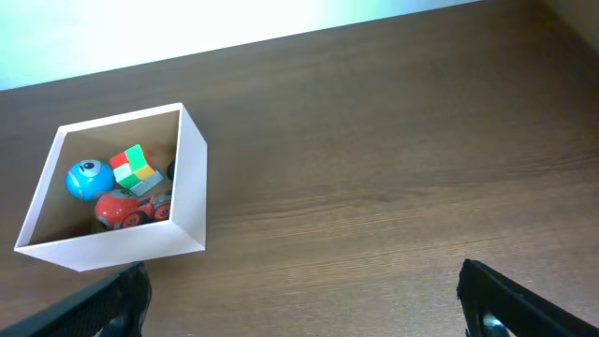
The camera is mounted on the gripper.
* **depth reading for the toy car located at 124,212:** 41 centimeters
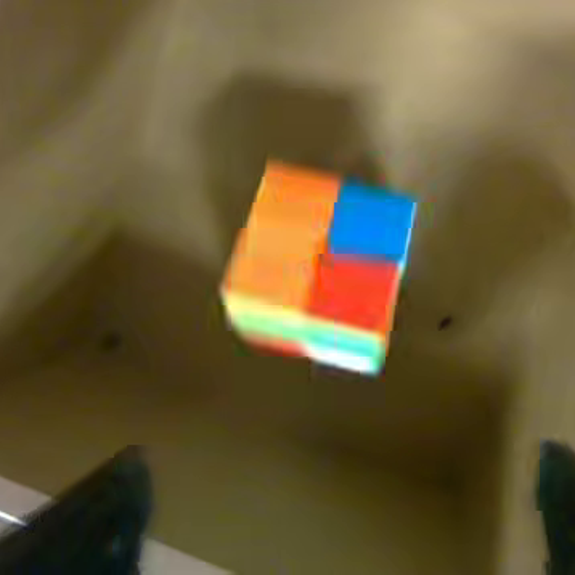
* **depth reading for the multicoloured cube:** 17 centimeters
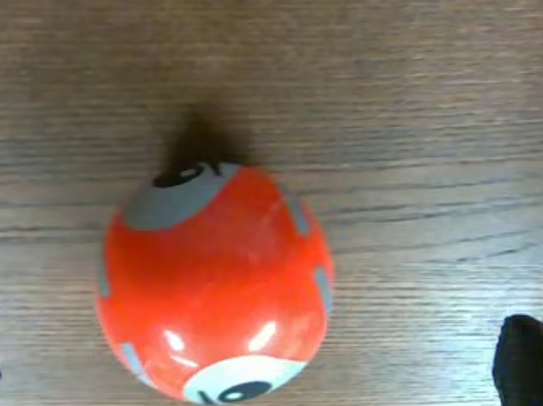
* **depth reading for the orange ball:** 11 centimeters
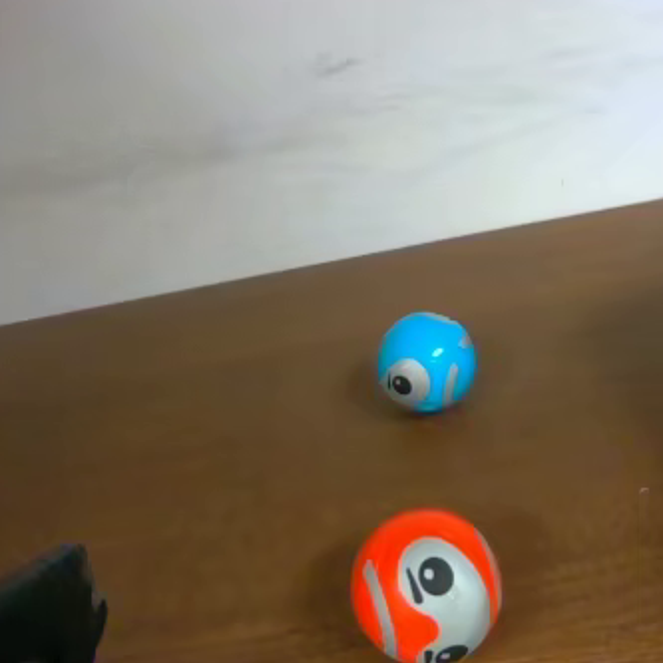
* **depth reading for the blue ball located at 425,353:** 37 centimeters
